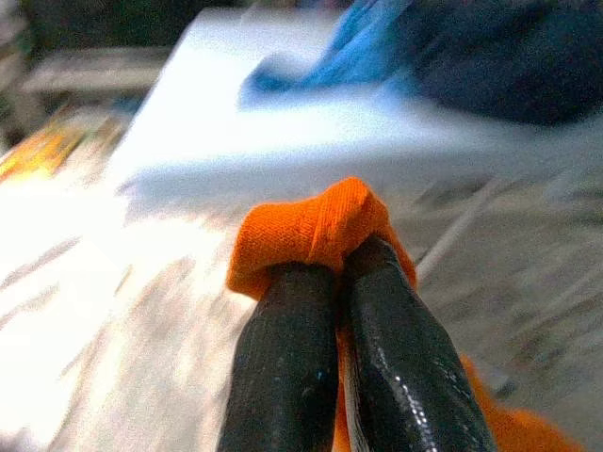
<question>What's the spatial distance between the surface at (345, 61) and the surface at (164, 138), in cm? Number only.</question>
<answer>22.9</answer>
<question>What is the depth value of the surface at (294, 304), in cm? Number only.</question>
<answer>6.5</answer>
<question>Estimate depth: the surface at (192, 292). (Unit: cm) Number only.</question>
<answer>113.7</answer>
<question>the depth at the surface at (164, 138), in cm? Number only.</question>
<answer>32.3</answer>
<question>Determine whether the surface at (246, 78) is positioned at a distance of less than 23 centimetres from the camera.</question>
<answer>nope</answer>
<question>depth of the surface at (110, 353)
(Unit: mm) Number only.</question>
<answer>967</answer>
